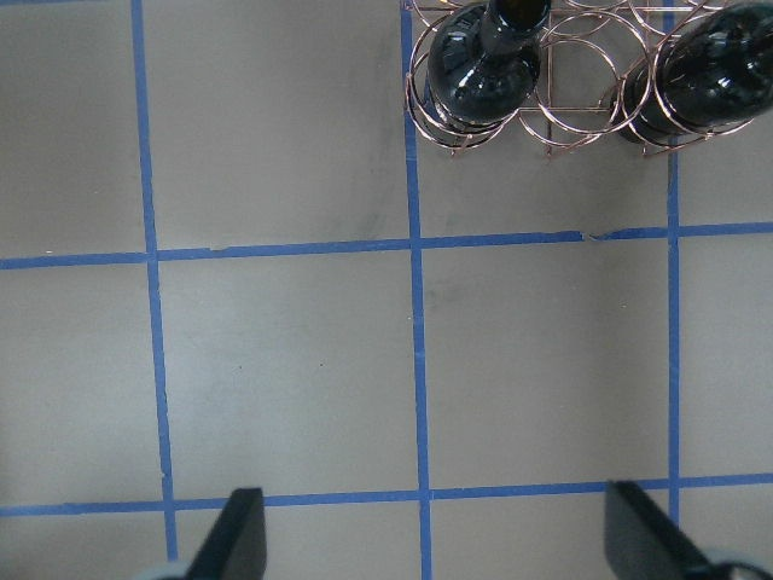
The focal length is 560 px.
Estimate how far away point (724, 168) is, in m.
0.51
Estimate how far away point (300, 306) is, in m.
0.52
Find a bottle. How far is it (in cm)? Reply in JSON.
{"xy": [484, 51], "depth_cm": 31.2}
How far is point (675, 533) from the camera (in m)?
0.12
